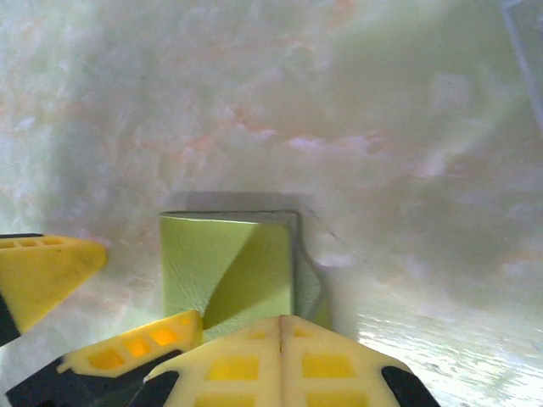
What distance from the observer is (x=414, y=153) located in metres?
0.13

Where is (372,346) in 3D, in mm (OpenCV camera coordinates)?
(42, 60, 138)

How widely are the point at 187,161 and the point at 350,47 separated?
0.10 m

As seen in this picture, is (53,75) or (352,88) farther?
(53,75)

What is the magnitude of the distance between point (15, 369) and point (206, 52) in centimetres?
31.2

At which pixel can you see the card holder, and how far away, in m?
(226, 262), 0.151 m

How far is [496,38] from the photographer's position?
112 millimetres

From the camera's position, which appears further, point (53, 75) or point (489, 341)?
point (53, 75)

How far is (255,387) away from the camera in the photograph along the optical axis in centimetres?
5.9

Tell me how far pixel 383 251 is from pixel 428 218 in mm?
22

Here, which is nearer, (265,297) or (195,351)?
(195,351)

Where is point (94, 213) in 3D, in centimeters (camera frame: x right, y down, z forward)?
(-12.0, 0.6, 21.9)

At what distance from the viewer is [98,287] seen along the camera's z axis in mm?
222

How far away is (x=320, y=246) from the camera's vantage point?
14.6cm

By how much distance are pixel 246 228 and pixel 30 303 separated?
143 millimetres

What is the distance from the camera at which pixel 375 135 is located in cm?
13.3

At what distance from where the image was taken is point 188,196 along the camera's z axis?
0.18 meters

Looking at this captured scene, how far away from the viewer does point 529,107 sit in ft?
0.36
